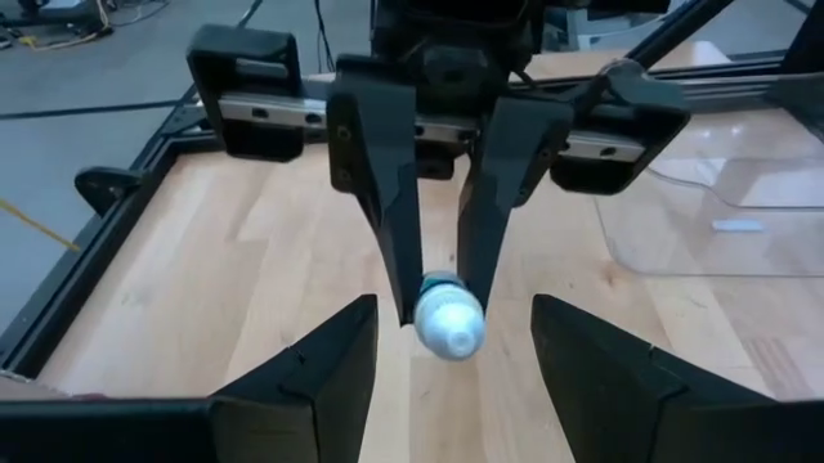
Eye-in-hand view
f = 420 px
depth at the small white bottle at <451, 322> ... 10 cm.
